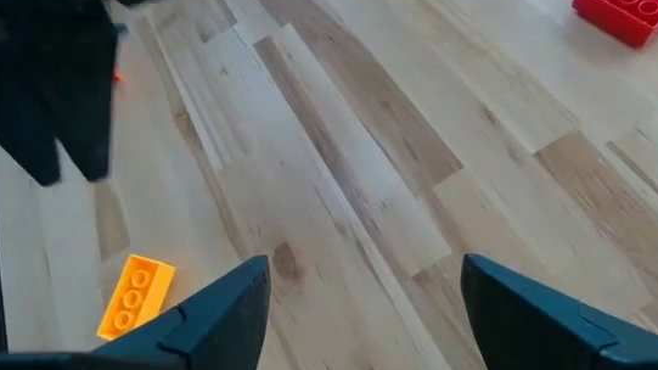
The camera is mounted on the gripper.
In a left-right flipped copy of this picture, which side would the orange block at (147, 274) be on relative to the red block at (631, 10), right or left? right
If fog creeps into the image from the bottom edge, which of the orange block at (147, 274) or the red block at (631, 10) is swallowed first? the orange block
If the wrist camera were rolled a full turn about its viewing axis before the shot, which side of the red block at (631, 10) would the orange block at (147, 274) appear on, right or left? left
